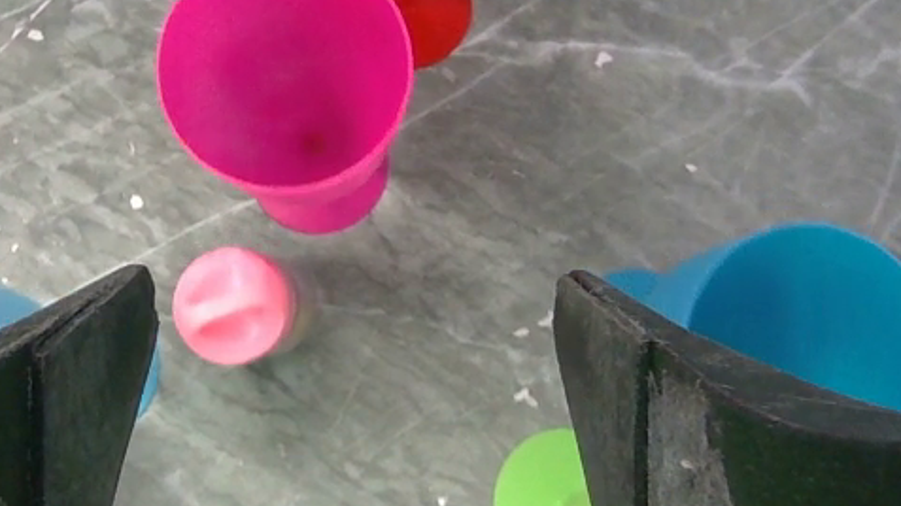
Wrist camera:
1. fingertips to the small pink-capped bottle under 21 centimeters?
Yep
